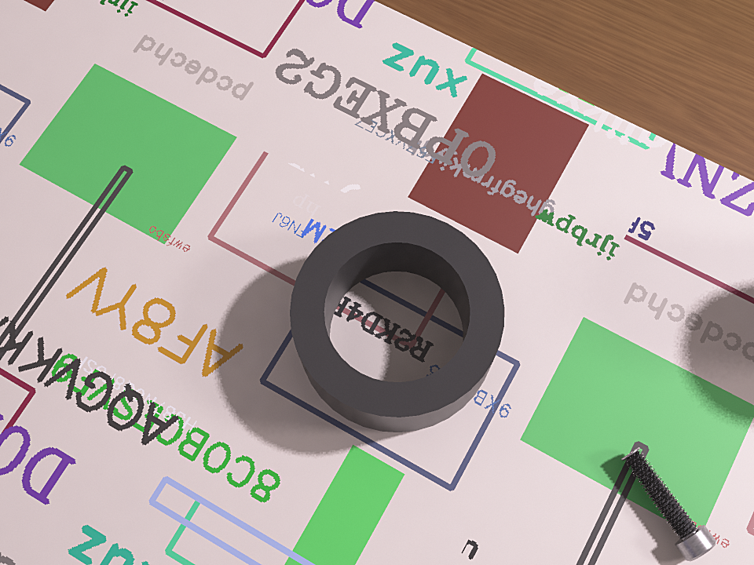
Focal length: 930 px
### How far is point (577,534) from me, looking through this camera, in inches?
19.4 inches.

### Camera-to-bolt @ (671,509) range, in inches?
19.0 inches.

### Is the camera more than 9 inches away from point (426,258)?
Yes.

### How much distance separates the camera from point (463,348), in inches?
18.7 inches.

